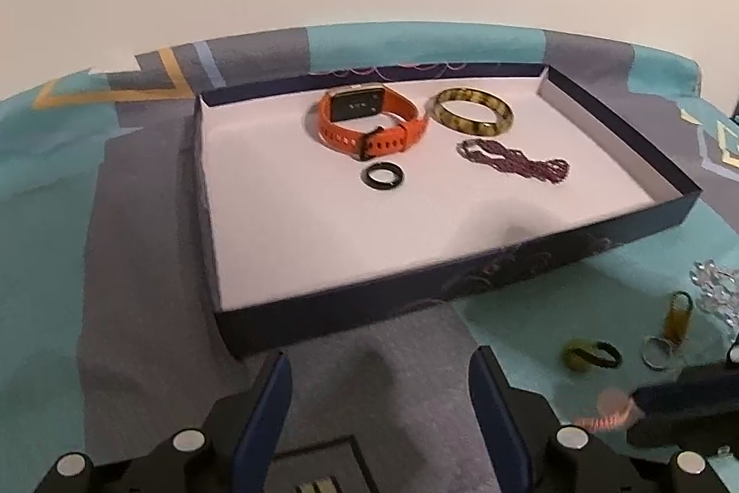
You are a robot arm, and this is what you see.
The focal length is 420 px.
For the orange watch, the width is 7cm.
